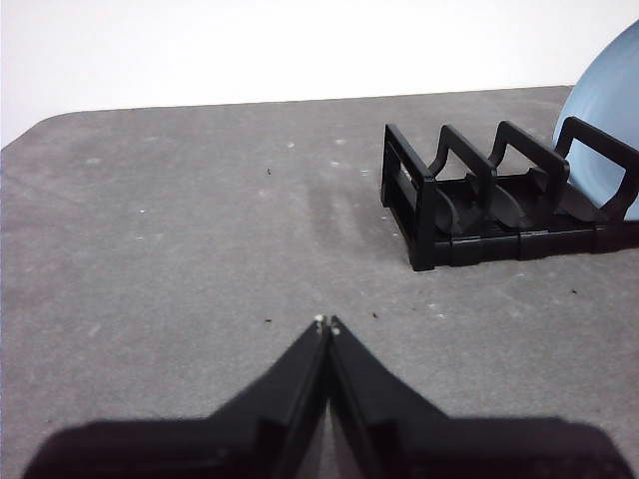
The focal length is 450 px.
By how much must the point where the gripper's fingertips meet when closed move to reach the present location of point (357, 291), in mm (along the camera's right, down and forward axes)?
(23, 11, 201)

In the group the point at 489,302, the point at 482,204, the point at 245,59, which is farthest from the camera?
the point at 245,59

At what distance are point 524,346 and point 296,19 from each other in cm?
61.0

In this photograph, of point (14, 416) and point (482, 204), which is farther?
point (482, 204)

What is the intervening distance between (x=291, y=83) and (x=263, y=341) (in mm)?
566

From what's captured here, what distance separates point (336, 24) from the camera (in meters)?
0.715

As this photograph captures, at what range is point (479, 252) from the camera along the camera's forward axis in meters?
0.355

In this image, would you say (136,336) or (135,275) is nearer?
(136,336)

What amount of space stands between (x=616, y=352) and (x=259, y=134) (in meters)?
0.487

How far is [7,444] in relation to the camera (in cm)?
23.3

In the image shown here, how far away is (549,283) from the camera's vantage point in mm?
338

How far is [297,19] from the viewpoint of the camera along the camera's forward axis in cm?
70.5

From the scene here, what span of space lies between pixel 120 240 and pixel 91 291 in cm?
7.0

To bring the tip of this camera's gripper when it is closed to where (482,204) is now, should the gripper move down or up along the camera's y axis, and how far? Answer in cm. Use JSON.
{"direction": "up", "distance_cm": 5.4}

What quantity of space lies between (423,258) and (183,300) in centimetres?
18.2

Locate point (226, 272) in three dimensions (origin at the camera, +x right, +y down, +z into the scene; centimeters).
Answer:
(-7.9, 2.6, 35.4)

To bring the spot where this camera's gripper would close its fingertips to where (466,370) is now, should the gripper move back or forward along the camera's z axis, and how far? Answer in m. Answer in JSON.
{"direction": "forward", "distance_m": 0.137}

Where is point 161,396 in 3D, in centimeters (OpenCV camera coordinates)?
(-9.4, 8.9, 25.7)

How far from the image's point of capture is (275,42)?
718 millimetres

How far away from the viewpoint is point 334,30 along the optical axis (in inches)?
28.36

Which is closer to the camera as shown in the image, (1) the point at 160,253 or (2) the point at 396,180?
(1) the point at 160,253

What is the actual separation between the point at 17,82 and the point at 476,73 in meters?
0.740

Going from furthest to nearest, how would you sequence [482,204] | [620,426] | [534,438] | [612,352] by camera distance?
[482,204], [612,352], [620,426], [534,438]

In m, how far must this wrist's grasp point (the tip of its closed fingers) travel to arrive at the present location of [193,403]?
0.155

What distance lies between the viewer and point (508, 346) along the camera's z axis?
0.936 ft

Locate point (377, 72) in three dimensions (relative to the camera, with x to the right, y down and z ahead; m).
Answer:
(0.085, -0.282, 0.763)

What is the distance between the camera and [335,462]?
22.3cm
